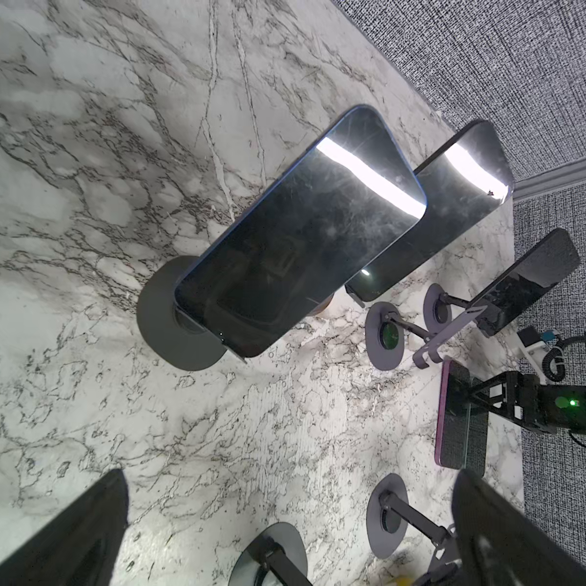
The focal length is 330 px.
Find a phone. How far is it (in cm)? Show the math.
Position in the image: (344, 202)
Opposite edges: (212, 332), (399, 148)
Apparent size = √((399 - 212)² + (332 - 148)²) = 262 px
Physical size ≈ 13.9 cm
Distance from the camera = focal length · physical size / apparent size = 330 · 13.9 / 262 = 17.5 cm
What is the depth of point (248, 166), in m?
0.304
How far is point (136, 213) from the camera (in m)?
0.238
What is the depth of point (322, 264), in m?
0.187
